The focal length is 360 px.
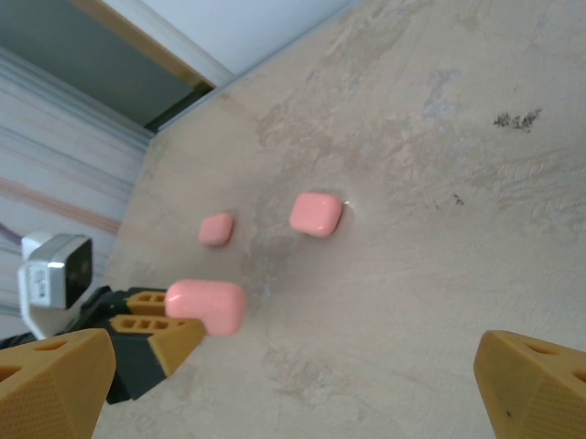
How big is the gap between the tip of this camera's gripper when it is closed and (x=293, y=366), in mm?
262

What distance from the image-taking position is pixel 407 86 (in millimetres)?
368

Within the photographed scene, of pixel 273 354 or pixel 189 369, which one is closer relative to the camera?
pixel 273 354

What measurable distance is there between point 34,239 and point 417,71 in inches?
14.54

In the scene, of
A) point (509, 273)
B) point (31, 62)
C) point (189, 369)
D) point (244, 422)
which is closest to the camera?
point (509, 273)

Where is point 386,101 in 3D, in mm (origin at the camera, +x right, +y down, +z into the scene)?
(102, -123, 381)

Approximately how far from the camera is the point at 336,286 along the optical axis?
33.5 centimetres

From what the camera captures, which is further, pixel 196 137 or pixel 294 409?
pixel 196 137

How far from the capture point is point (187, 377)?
43.9cm

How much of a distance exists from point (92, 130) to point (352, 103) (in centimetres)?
71.8

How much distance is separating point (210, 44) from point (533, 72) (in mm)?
629

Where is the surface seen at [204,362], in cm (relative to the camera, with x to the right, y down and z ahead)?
(-10.2, 17.3, 42.6)

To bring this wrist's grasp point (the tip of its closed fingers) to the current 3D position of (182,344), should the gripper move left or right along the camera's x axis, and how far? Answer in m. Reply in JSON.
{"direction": "left", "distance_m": 0.079}

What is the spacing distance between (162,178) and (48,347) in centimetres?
71.1

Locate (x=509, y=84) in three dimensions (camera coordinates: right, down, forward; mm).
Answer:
(178, -108, 292)

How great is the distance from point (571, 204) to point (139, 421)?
531mm

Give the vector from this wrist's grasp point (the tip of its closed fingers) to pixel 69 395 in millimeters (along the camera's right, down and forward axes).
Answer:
(-49, 5, -15)

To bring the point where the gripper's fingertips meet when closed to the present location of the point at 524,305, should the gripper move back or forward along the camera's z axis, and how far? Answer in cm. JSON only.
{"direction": "forward", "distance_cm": 13.4}

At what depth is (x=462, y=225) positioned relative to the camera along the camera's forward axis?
0.28m

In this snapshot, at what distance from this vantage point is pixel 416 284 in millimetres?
282

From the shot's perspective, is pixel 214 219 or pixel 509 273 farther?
pixel 214 219

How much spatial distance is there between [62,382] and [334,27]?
540mm

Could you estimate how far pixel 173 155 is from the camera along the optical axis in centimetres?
75.2

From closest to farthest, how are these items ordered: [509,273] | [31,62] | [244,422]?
[509,273]
[244,422]
[31,62]

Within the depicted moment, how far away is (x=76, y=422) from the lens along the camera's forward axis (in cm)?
8.1

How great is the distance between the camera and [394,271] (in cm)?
30.0

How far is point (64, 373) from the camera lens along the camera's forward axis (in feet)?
0.25
